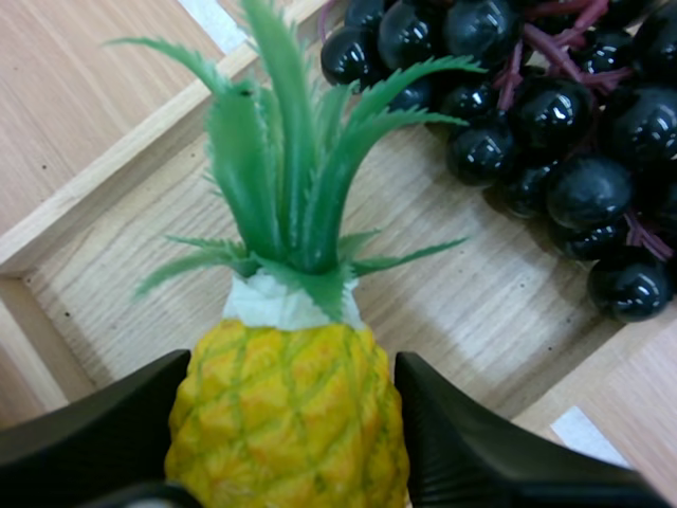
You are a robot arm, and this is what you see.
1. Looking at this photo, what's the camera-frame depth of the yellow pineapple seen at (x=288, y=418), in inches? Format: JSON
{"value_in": 3.1}
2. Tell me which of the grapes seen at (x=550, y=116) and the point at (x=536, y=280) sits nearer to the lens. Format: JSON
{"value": "grapes seen at (x=550, y=116)"}
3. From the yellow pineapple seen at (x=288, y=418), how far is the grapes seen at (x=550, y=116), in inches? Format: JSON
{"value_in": 4.0}
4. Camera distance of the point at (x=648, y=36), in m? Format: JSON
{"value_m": 0.101}
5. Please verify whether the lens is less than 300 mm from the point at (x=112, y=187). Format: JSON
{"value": true}
